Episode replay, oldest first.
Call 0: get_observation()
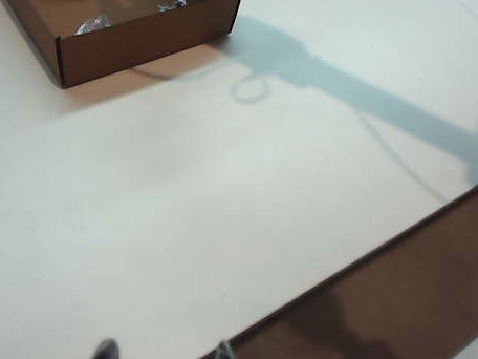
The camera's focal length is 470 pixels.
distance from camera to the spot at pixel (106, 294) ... 14.4 inches
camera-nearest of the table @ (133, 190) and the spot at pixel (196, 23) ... The table @ (133, 190)
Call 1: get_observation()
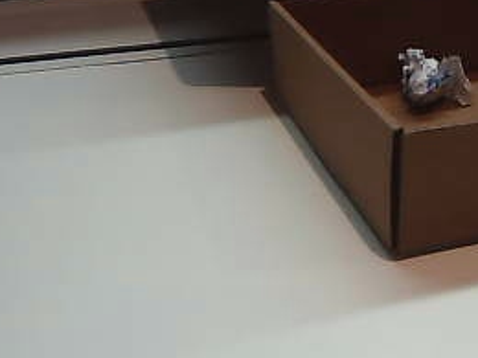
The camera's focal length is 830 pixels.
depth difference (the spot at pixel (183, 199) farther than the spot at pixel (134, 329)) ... 3.4 inches
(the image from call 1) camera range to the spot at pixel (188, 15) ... 26.1 inches
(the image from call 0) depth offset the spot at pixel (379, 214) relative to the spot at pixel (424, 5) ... -7.8 inches
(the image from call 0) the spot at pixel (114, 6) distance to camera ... 20.7 inches
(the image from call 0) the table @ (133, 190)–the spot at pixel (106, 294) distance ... 3.7 inches
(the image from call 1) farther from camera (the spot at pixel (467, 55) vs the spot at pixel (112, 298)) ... The spot at pixel (467, 55)
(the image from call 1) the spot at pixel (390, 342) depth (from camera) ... 12.5 inches
